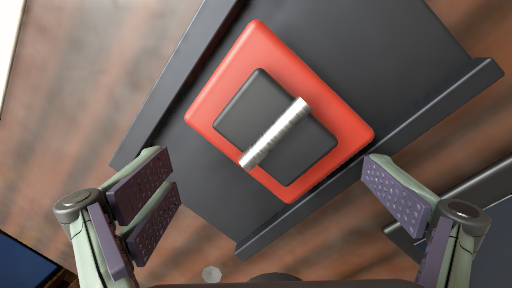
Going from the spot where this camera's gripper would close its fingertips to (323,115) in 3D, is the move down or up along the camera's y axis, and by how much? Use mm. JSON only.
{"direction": "up", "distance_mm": 33}

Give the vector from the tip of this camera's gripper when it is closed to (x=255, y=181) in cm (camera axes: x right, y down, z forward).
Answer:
(-0.7, 1.6, 4.9)

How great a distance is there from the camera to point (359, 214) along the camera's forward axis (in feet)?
0.61

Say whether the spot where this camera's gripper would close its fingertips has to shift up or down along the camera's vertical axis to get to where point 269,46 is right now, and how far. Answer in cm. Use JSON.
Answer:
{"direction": "up", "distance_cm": 6.5}

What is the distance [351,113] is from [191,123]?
0.09 meters

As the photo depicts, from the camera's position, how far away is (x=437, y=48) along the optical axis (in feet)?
0.41

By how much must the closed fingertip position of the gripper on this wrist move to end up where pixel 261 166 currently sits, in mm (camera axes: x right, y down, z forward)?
(-4, -5, -19)

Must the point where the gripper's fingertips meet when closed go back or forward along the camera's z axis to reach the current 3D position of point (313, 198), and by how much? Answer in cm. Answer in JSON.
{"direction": "forward", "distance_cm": 3.3}

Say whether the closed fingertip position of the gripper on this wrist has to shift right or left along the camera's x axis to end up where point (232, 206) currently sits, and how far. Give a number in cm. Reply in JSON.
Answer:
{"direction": "left", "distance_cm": 3.0}

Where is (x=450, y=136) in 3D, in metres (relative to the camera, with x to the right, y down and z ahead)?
(0.144, -0.006, 0.150)

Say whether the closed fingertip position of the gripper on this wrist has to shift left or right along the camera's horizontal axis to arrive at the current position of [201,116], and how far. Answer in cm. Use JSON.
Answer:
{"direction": "left", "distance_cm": 3.8}

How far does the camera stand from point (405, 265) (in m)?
0.20

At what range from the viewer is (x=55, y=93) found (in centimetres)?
18.2

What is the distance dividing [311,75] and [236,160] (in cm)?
6.4

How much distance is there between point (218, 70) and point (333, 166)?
0.08 m

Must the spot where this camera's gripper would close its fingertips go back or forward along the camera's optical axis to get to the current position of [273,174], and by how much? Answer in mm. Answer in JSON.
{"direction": "back", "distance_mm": 19}

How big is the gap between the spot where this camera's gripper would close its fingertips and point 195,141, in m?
0.07

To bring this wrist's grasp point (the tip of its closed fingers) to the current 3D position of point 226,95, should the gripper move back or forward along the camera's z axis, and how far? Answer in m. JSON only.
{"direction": "back", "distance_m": 0.021}

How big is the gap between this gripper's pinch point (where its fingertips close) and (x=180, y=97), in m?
0.09

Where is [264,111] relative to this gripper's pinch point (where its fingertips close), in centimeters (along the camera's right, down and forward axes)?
(-0.3, -3.4, -3.2)
